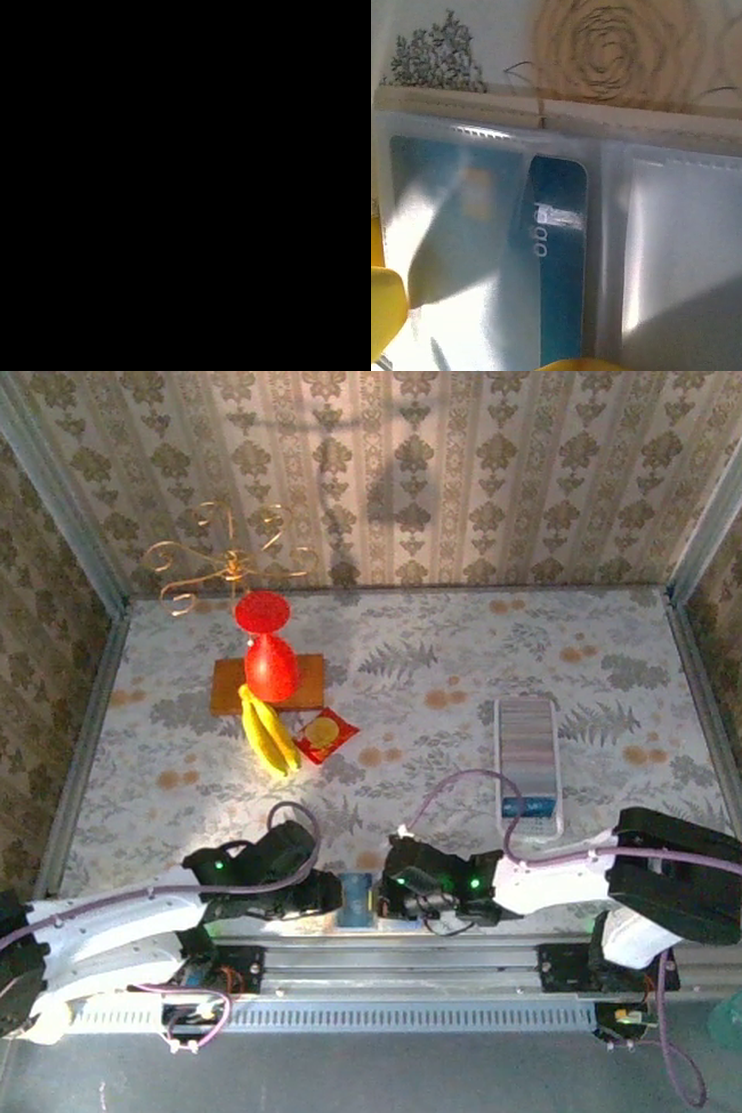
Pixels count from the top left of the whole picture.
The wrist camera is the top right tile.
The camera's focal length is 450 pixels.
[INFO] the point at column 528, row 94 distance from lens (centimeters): 9.9
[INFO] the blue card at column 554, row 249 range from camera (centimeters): 9.4
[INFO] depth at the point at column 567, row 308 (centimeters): 9.5
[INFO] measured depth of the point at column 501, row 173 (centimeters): 10.2
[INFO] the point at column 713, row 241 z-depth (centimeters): 7.2
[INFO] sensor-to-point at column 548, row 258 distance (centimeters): 9.6
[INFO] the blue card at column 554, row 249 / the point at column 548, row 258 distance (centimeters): 0.3
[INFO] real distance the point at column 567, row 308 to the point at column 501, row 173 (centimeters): 3.4
